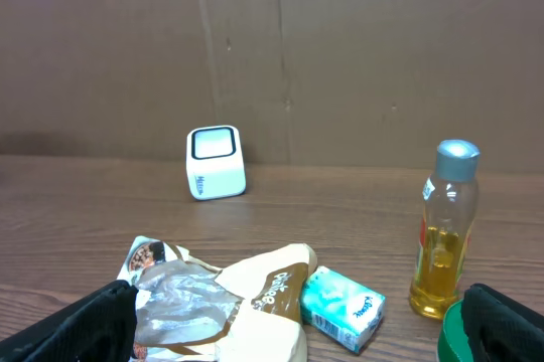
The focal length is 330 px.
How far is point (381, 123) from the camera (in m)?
0.584
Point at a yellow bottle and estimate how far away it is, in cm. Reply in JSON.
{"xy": [449, 191], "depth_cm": 26.1}
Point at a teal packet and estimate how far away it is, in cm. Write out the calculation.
Position in the image: (343, 307)
Endpoints: (305, 285), (375, 328)
Size in the image = √((375 - 305)² + (328 - 285)²) = 82 px
Actual size ≈ 7.4 cm
Distance = focal length × actual size / size in the image = 330 × 7.4 / 82 = 29.8 cm
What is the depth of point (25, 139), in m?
0.784
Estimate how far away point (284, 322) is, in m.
0.260
